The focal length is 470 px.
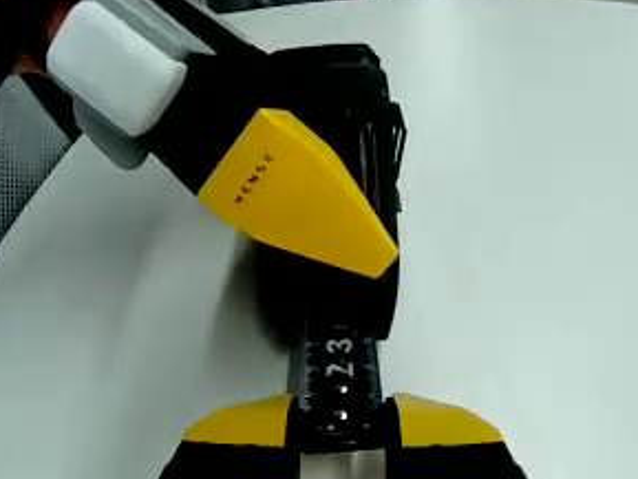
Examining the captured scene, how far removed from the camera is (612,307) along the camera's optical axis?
156 mm

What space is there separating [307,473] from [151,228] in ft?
0.476

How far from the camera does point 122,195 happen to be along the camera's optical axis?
0.819ft

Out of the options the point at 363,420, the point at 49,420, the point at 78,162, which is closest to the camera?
the point at 363,420

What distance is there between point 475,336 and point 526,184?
95mm

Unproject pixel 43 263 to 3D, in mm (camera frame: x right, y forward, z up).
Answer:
(-145, 215, -17)

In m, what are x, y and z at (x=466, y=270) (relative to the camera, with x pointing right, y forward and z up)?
(0.059, 0.182, -0.013)

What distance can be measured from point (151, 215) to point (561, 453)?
8.39 inches

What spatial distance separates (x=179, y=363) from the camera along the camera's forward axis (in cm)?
16.8

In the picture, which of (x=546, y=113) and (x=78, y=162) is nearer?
(x=546, y=113)

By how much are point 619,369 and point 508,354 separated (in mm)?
42

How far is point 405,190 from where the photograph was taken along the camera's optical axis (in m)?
0.223

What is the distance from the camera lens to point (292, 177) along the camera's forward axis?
0.114m

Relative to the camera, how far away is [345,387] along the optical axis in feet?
0.403

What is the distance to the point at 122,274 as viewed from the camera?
20.5 centimetres

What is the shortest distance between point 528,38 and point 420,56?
10.9 cm

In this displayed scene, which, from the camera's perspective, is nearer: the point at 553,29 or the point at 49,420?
the point at 49,420

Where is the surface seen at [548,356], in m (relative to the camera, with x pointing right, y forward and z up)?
(0.080, 0.148, -0.044)

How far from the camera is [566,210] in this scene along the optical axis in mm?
198

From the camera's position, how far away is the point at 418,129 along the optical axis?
0.861ft

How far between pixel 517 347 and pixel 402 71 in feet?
0.758

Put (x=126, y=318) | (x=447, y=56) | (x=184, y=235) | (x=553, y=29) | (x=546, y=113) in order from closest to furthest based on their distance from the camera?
(x=126, y=318), (x=184, y=235), (x=546, y=113), (x=447, y=56), (x=553, y=29)

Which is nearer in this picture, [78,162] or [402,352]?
[402,352]
